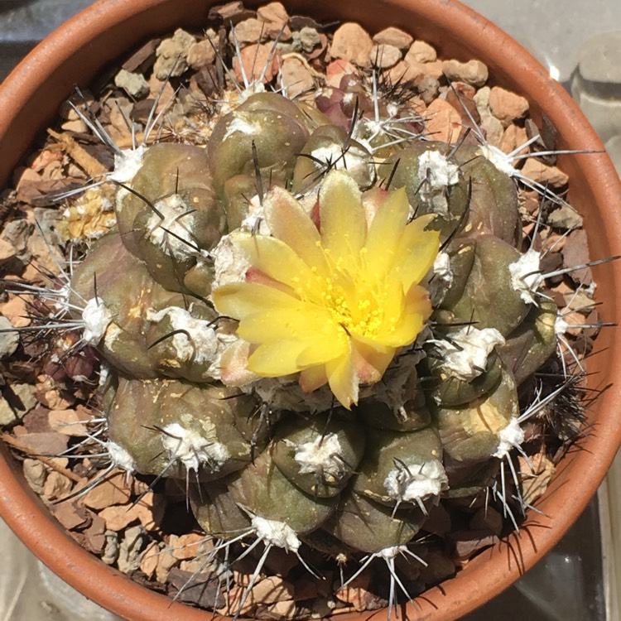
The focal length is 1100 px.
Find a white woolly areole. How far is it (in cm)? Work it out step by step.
Pixel: (194, 338)
Edge pixels: (147, 310), (220, 358)
Size in the image = √((220 − 147)² + (358 − 310)²) = 87 px
Physical size ≈ 1.5 cm
Distance = focal length × physical size ÷ size in the image = 1100 × 1.5 ÷ 87 = 19.0 cm
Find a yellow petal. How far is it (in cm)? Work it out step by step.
Pixel: (287, 324)
Edge pixels: (238, 328), (333, 322)
Size in the image = √((333 − 238)² + (328 − 322)²) = 95 px
Physical size ≈ 1.5 cm
Distance = focal length × physical size ÷ size in the image = 1100 × 1.5 ÷ 95 = 17.4 cm
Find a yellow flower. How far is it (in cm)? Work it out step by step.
Pixel: (331, 288)
Edge pixels: (260, 374), (406, 197)
Size in the image = √((406 − 260)² + (374 − 197)²) = 229 px
Physical size ≈ 3.5 cm
Distance = focal length × physical size ÷ size in the image = 1100 × 3.5 ÷ 229 = 16.8 cm
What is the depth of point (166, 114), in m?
0.26
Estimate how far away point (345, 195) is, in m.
0.17
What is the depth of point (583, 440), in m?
0.24
